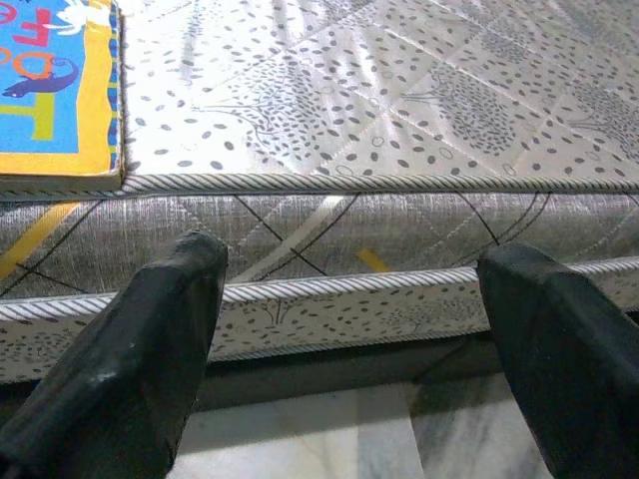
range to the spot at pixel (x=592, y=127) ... 12.6 in
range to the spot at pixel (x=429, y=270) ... 11.0 in
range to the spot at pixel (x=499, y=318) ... 3.6 in
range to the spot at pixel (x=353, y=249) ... 10.0 in
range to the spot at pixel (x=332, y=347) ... 14.7 in
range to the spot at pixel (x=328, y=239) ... 9.6 in
